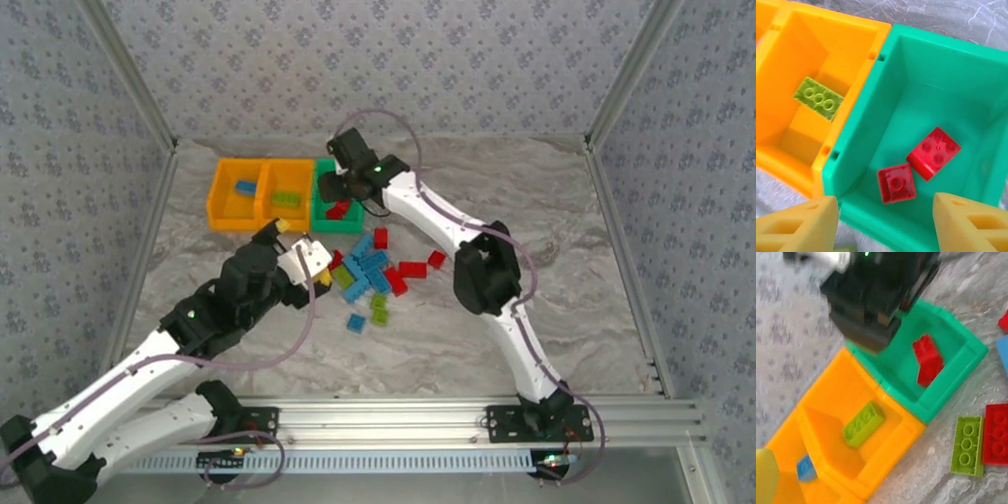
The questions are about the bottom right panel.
Q1. the move, not forward, that aims the claw at the blue brick at pixel column 806, row 468?
A1. 0.185 m left and 0.291 m down

Q2. Quick sanity check: is the lime brick at pixel column 966, row 445 closer than 0.4 m to the end effector tips?
A2. Yep

Q3. Which way should the end effector shift to line up with the red brick at pixel column 1001, row 433, left or right?
A3. Right

Q4. Along the approach vector, what's the offset from the TCP to the blue brick at pixel column 806, row 468?
A4. 0.273 m

